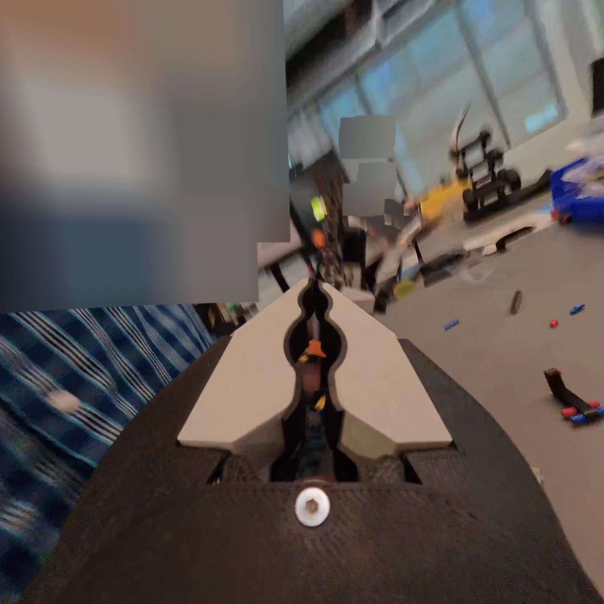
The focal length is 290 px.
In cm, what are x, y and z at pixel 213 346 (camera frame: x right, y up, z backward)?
(-2.7, -1.4, -9.1)

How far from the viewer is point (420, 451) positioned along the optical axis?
0.061m

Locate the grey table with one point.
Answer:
(493,354)

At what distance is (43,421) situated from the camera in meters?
0.144

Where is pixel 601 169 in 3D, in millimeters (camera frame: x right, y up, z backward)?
(489, 214, -451)

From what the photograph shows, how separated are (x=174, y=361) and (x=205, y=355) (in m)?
0.170

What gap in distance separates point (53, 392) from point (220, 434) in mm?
141

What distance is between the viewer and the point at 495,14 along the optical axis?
12.397 ft

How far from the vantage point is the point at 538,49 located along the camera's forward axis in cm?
374.6

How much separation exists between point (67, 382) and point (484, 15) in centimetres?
588.7

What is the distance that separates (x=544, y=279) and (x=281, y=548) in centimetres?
49.7

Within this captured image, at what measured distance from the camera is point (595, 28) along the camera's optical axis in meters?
3.294

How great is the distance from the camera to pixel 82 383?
167 mm

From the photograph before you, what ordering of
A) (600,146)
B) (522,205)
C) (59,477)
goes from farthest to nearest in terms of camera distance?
(522,205)
(600,146)
(59,477)

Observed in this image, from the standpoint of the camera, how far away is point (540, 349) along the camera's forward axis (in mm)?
276

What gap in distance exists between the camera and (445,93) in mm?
4198

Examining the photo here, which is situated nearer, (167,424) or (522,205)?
(167,424)

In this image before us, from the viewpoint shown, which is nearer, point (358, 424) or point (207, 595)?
point (207, 595)
